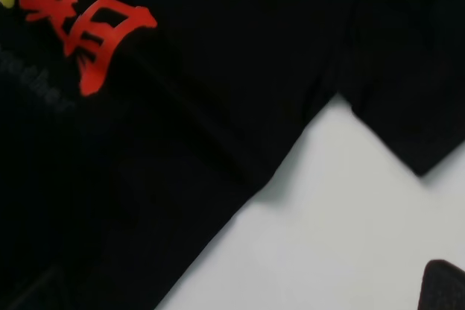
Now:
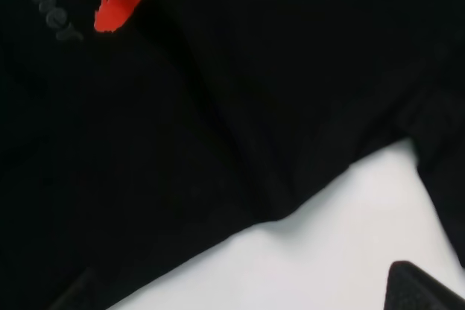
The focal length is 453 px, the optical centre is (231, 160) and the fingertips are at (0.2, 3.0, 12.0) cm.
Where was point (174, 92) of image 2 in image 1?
[156, 120]
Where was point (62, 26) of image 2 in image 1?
[58, 101]
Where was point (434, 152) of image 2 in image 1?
[361, 96]
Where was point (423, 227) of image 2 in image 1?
[375, 155]
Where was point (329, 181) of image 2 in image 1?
[290, 146]
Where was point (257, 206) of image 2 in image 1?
[244, 184]
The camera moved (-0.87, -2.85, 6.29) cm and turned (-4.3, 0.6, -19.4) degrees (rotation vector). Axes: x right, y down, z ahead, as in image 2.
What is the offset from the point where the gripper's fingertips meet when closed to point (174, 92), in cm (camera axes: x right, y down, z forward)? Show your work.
In image 1: (156, 120)
Lens distortion: small
With the camera's turn undone = (156, 120) rotated by (4.3, -0.6, 19.4) degrees = (174, 62)
Parallax in y = 62 - 92 = -30 px
Pixels from centre = 62 - 160 = -98 px
Depth = (focal length · move down - pixels from centre · move ahead) / parallax = (453 · (-2.85) - (-98) · 6.29) / (-30) = (-1291.05 - (-616.42)) / (-30) = -674.63 / (-30) = 22.5 cm
Right of the camera = (x - centre x) · depth / focal length = (174 - 231) · 22.5 / 453 = -2.8 cm
Down from the camera = (y - centre y) · depth / focal length = (92 - 160) · 22.5 / 453 = -3.4 cm
Offset = (right, down, depth) - fingertips = (-2.8, -3.4, 22.5) - (0.2, 3.0, 12.0) = (-3.0, -6.4, 10.5) cm
Between the fingers? no
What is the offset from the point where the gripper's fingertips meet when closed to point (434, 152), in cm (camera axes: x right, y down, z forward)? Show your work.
In image 1: (361, 96)
Lens distortion: small
With the camera's turn undone = (361, 96) rotated by (4.3, -0.6, 19.4) degrees = (377, 108)
Parallax in x = 377 - 434 = -57 px
Pixels from centre = 377 - 231 = 146 px
Depth = (focal length · move right - pixels from centre · move ahead) / parallax = (453 · (-0.87) - 146 · 6.29) / (-57) = (-394.11 - 918.34) / (-57) = -1312.45 / (-57) = 23.0 cm
Right of the camera = (x - centre x) · depth / focal length = (434 - 231) · 23.0 / 453 = 10.3 cm
Down from the camera = (y - centre y) · depth / focal length = (152 - 160) · 23.0 / 453 = -0.4 cm
Offset = (right, down, depth) - fingertips = (10.3, -0.4, 23.0) - (0.2, 3.0, 12.0) = (10.1, -3.4, 11.0) cm
Between the fingers? no
